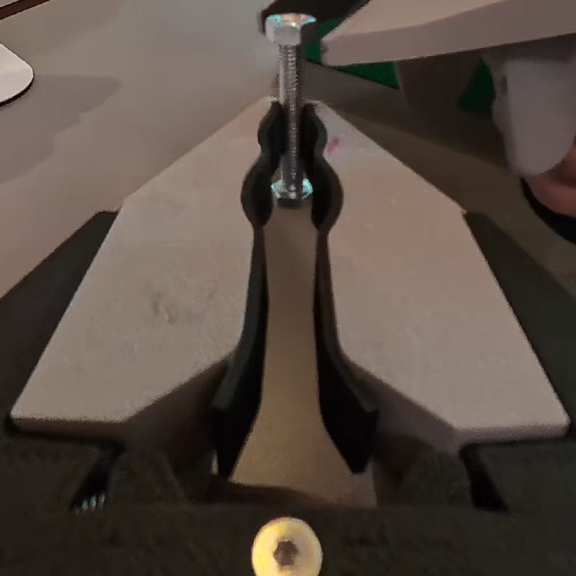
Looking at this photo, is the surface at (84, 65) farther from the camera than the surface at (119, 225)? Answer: Yes.
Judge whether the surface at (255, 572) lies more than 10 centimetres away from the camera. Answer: No.
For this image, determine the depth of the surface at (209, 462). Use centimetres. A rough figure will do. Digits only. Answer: 21
